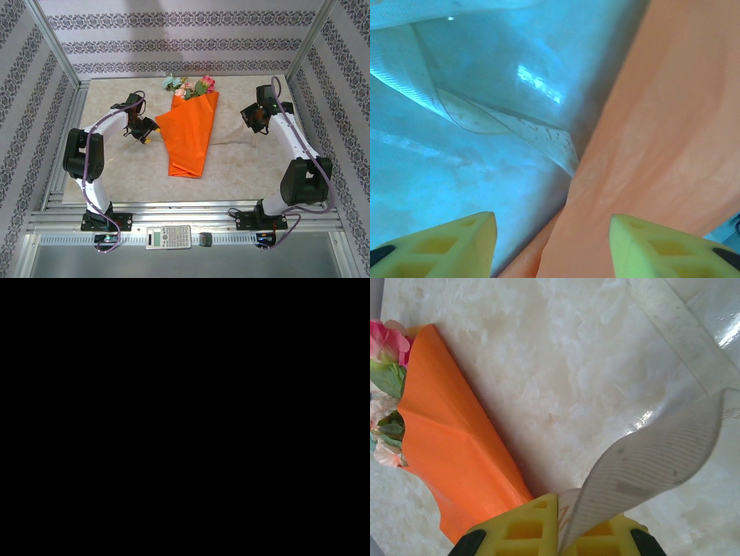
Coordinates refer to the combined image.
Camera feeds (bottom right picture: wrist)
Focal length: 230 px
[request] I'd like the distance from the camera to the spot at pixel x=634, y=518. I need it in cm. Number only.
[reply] 24.2
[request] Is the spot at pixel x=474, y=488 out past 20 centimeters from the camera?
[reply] yes
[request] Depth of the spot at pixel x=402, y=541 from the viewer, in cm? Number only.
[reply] 57.0
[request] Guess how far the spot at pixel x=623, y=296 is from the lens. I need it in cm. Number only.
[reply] 19.6
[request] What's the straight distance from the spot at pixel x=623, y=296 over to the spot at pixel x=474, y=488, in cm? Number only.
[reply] 25.9
